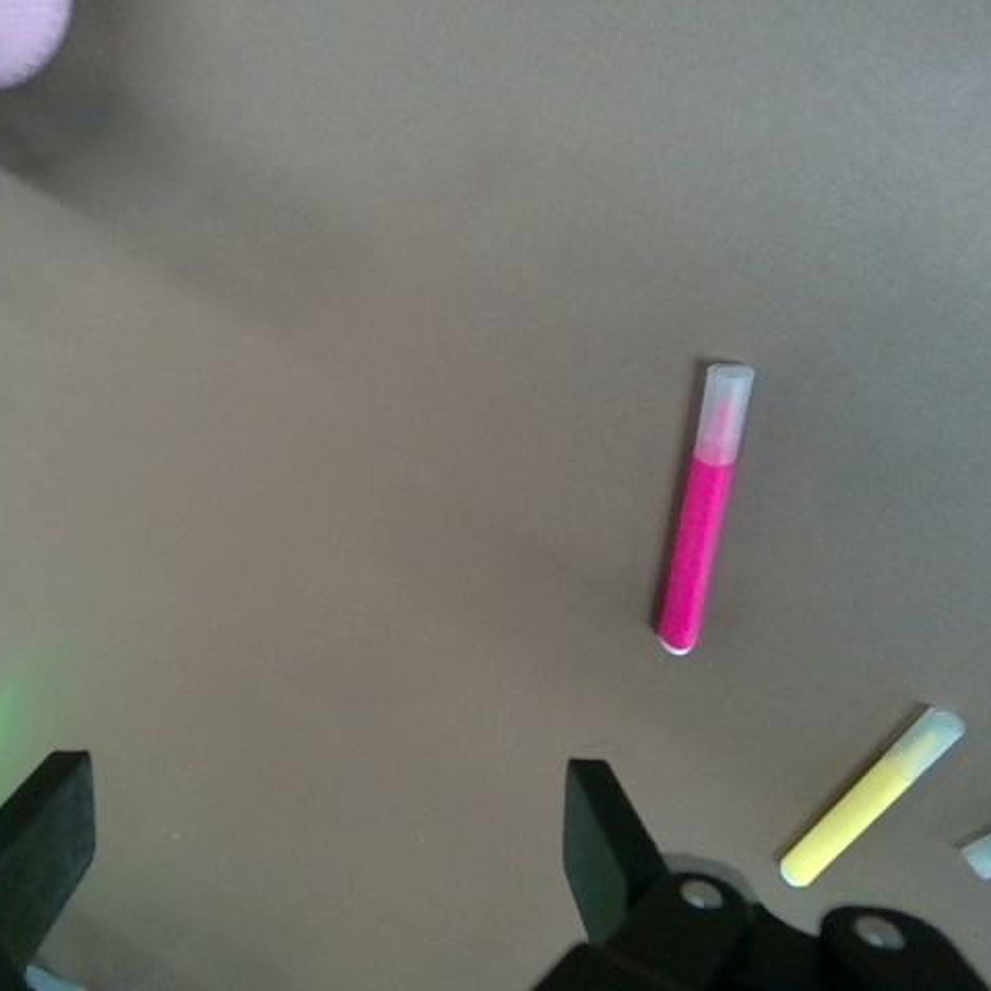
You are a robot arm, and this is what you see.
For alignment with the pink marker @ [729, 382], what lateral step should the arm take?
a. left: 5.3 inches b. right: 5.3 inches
b.
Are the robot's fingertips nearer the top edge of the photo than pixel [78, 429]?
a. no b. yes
a.
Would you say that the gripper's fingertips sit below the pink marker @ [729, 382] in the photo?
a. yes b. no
a.
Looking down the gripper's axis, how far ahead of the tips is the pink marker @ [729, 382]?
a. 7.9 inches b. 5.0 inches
b.
